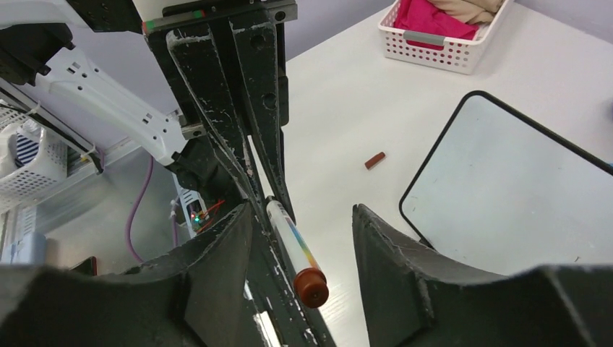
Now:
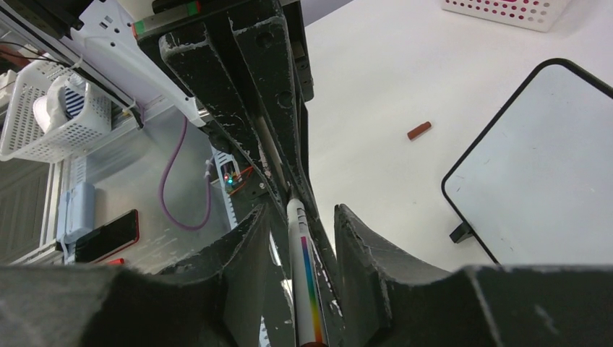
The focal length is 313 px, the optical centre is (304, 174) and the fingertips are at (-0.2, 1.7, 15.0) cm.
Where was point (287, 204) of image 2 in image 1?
[266, 205]
